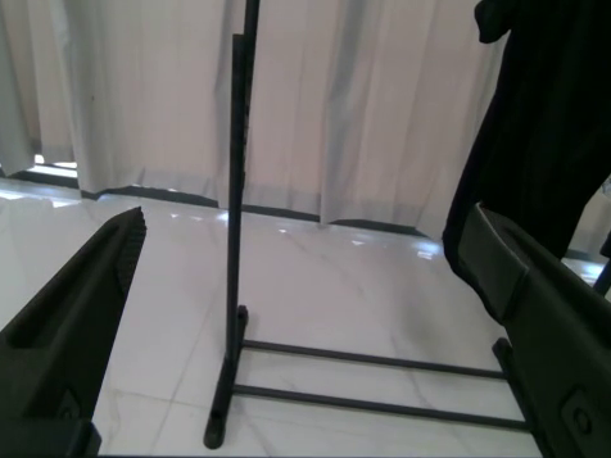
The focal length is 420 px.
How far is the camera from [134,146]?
5.275 ft

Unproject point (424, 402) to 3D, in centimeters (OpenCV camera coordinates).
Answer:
(27.9, 41.1, 100.2)

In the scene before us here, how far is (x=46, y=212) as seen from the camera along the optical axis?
148.1cm

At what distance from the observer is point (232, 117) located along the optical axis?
22.85 inches

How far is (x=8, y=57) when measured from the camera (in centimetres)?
143.4

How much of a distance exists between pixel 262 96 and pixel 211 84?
0.188 meters

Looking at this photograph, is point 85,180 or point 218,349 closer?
point 218,349

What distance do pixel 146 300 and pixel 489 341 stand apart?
983mm

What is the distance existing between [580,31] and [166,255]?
119.2 centimetres

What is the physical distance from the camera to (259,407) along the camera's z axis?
0.924 meters

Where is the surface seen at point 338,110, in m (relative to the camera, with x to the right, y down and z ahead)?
(0.115, -0.420, 1.500)

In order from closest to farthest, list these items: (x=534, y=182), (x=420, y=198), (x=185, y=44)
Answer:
1. (x=534, y=182)
2. (x=185, y=44)
3. (x=420, y=198)

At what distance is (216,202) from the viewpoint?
5.503 feet

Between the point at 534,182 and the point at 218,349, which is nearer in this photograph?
the point at 534,182

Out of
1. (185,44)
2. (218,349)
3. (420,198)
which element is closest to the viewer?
(218,349)

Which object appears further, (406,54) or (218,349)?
(406,54)

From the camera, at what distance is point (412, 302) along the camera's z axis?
1332 millimetres

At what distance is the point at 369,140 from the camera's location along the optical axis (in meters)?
1.560

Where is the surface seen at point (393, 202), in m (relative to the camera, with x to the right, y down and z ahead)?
(0.343, -0.105, 1.672)

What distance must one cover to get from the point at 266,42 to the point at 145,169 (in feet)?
2.294

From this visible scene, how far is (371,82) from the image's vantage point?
146.0 cm

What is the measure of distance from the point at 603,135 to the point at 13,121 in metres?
1.820

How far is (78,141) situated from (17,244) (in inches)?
17.12
